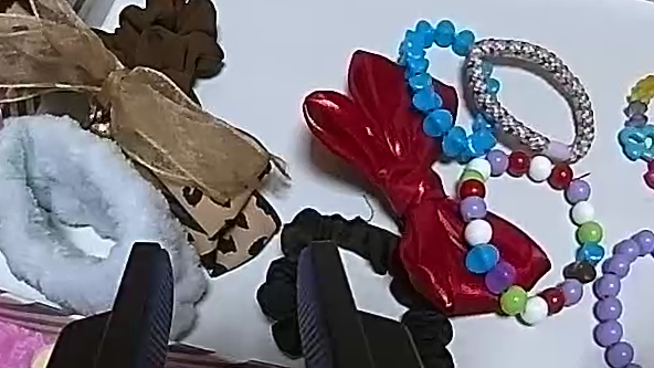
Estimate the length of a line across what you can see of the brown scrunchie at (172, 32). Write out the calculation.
Real size: about 4.1 cm
Edges: (140, 5), (211, 76)
Apparent size = sqrt((211 - 140)^2 + (76 - 5)^2) = 100 px
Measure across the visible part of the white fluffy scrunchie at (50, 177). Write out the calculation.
Real size: about 4.5 cm
Edges: (45, 296), (136, 172)
Apparent size = sqrt((136 - 45)^2 + (296 - 172)^2) = 154 px
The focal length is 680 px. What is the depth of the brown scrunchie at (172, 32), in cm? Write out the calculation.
Distance from the camera = focal length * real size / apparent size = 680 * 4.1 / 100 = 27.9 cm
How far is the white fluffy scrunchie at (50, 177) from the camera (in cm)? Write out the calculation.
Distance from the camera = focal length * real size / apparent size = 680 * 4.5 / 154 = 19.9 cm
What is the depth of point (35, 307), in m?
0.185
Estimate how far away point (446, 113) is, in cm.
24.4
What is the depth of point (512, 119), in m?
0.253
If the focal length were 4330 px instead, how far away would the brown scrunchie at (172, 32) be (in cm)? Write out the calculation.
Distance from the camera = focal length * real size / apparent size = 4330 * 4.1 / 100 = 177.5 cm
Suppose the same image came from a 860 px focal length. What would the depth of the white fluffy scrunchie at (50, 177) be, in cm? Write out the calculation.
Distance from the camera = focal length * real size / apparent size = 860 * 4.5 / 154 = 25.1 cm
